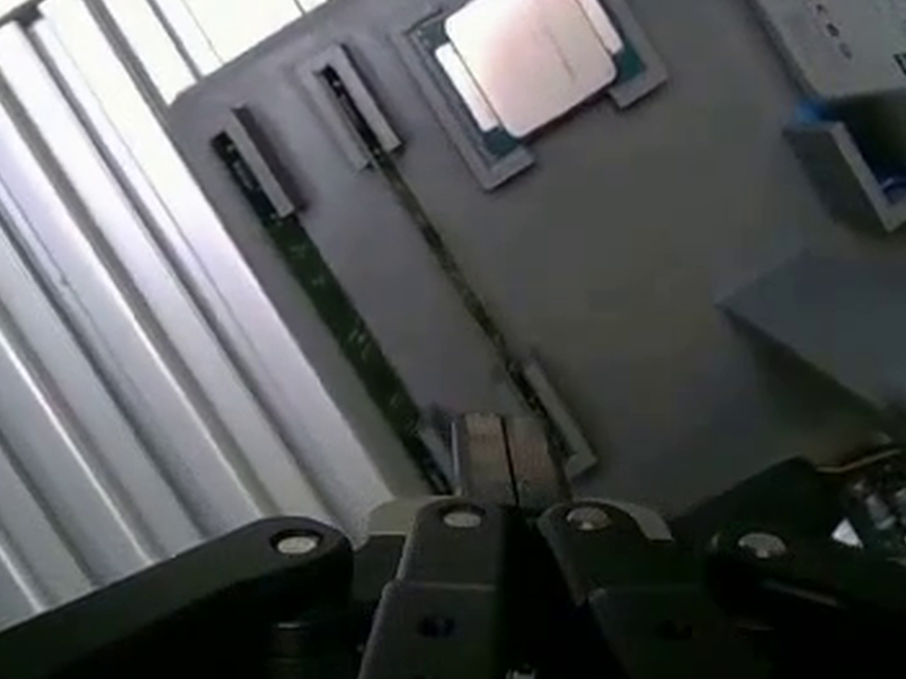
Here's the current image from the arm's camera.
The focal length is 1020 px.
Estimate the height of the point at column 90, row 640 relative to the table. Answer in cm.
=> ~23.3 centimetres
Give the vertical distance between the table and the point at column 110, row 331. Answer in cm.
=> ~0.0 centimetres
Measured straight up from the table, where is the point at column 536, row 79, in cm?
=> ~1.7 centimetres
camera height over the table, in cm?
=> ~31.9 centimetres
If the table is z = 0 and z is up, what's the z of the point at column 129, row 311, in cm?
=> ~0.0 centimetres
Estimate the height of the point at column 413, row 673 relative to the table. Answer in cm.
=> ~23.9 centimetres
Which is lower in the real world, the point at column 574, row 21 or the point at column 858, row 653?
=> the point at column 574, row 21
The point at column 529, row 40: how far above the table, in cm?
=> ~1.8 centimetres
